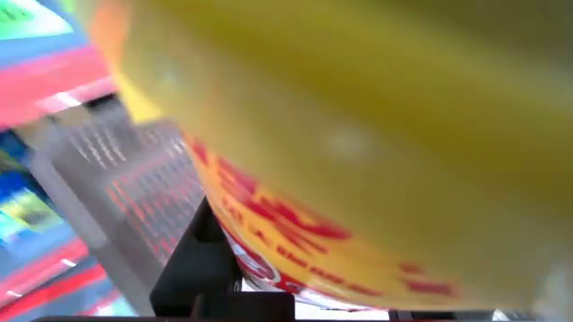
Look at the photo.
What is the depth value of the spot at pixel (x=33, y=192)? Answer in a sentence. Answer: The range from the camera to the spot at pixel (x=33, y=192) is 48.9 centimeters.
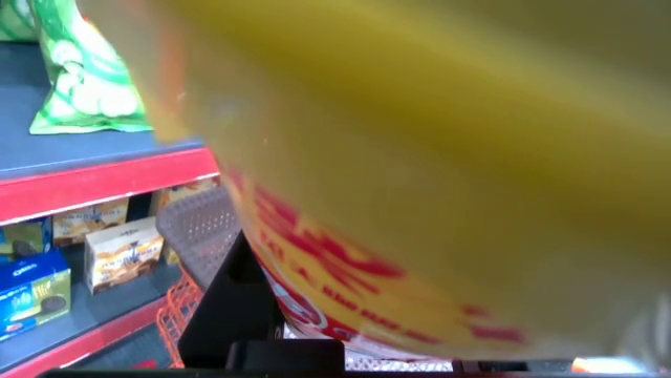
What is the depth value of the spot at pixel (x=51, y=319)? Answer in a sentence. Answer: The range from the camera to the spot at pixel (x=51, y=319) is 56.9 centimeters.
